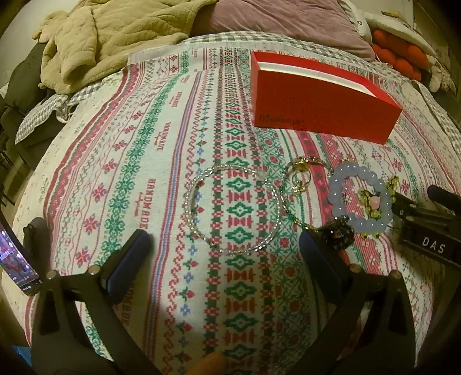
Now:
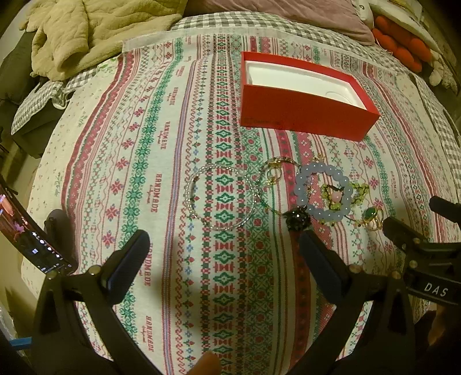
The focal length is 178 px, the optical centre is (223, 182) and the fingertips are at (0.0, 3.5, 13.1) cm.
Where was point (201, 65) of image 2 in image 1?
[207, 73]
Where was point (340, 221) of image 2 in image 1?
[383, 231]
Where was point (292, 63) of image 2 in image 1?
[305, 64]
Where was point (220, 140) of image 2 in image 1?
[231, 138]
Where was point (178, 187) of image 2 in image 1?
[175, 195]
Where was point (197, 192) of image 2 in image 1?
[200, 201]
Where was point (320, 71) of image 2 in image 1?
[334, 73]
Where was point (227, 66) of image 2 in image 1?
[236, 74]
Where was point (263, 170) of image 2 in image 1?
[287, 174]
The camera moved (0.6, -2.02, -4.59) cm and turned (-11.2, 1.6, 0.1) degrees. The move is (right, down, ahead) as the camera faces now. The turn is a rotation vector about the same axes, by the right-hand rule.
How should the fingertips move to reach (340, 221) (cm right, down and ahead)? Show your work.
In image 1: (383, 231)
Lens distortion: too large to triangulate
Estimated depth ≈ 14.8 cm
Right of the camera ≈ 11.8 cm
Down from the camera ≈ 4.0 cm
Offset = (right, down, depth) - fingertips = (11.8, 4.0, 14.8) - (0.0, 3.5, 13.1) = (11.8, 0.5, 1.7) cm
Would closing now pinch that exact spot? no
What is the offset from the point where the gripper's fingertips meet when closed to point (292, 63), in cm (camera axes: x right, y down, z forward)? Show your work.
In image 1: (305, 64)
Lens distortion: too large to triangulate
Estimated depth ≈ 19.2 cm
Right of the camera ≈ 9.6 cm
Down from the camera ≈ -16.4 cm
Offset = (right, down, depth) - fingertips = (9.6, -16.4, 19.2) - (0.0, 3.5, 13.1) = (9.6, -19.9, 6.1) cm
Would closing now pinch that exact spot? no
